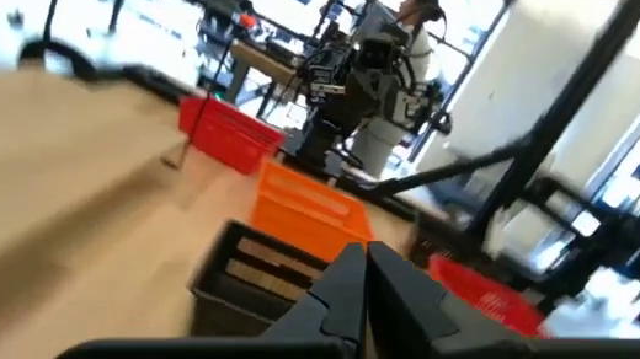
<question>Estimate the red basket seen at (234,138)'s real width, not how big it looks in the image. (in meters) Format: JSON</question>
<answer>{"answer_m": 0.14}</answer>
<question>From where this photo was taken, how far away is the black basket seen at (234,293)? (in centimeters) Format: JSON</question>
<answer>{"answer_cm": 36}</answer>
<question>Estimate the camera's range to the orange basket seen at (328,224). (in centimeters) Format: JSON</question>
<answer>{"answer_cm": 47}</answer>
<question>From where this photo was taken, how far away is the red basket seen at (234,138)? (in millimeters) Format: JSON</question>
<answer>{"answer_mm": 592}</answer>
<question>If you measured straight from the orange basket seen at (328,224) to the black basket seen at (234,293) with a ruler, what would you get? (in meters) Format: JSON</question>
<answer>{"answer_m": 0.15}</answer>
